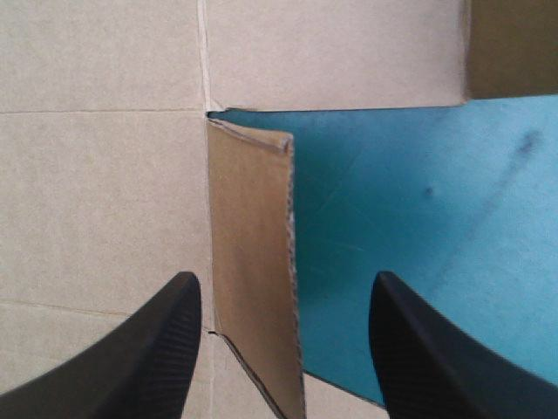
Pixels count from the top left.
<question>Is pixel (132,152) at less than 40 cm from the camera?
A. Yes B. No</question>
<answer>A.</answer>
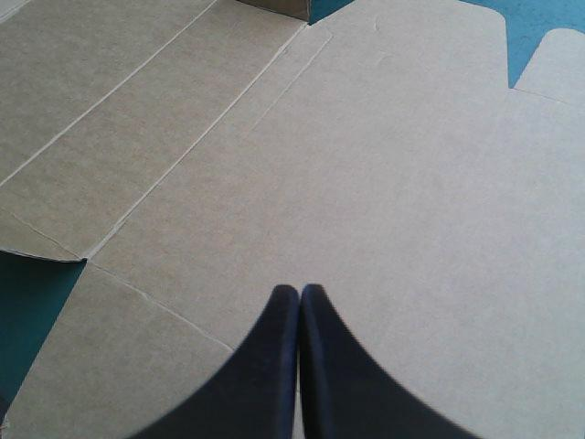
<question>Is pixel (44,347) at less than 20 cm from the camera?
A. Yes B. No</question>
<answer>B.</answer>
